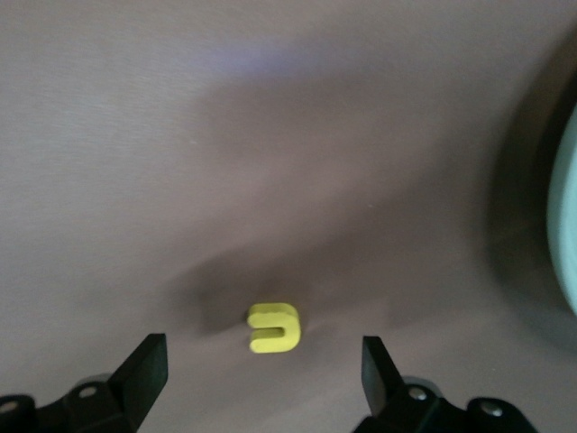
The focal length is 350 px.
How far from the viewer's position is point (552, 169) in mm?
151

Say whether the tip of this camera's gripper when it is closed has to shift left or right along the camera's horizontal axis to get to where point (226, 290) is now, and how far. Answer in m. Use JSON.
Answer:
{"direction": "left", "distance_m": 0.020}

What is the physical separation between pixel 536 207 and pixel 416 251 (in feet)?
0.187

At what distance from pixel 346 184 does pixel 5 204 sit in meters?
0.148

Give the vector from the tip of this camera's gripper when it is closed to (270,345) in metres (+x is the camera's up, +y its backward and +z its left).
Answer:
(-0.002, -0.005, -0.001)

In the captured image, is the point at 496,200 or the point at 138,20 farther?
the point at 496,200

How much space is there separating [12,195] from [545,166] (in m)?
0.231

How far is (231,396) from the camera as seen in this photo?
188mm

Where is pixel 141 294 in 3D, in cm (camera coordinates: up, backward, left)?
(-3.7, -16.6, 7.1)

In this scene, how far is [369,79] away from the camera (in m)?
0.138

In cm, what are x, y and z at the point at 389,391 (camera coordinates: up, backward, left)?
(-5.7, -11.3, -3.2)

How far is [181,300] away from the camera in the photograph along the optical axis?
0.550 ft

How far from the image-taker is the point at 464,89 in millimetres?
140

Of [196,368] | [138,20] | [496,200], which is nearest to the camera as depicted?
[138,20]

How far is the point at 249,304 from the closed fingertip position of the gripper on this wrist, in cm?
2.1

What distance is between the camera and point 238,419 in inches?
7.60

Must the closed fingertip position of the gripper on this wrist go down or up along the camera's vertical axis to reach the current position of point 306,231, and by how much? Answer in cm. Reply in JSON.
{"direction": "up", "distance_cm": 5.4}

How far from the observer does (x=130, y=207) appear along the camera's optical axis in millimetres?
152

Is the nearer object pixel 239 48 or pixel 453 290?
pixel 239 48

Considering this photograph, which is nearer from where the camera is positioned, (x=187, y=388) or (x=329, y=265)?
(x=329, y=265)

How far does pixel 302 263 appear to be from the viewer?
0.537 ft

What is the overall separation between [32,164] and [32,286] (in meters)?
0.059

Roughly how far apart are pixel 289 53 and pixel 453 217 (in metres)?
0.100

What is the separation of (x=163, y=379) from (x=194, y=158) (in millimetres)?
94

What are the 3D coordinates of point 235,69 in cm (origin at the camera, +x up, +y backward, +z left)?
(5.8, -13.6, 2.1)

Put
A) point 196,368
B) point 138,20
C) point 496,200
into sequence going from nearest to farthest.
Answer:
point 138,20, point 496,200, point 196,368

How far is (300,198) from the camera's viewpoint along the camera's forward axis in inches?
6.04
